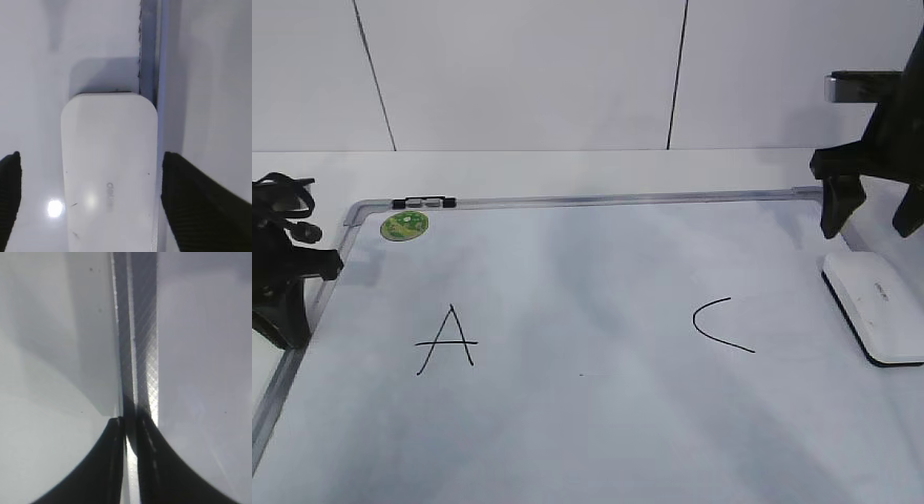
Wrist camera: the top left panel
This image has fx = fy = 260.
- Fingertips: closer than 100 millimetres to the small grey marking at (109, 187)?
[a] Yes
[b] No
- [a] Yes
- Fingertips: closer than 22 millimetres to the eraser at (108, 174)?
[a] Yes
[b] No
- [b] No
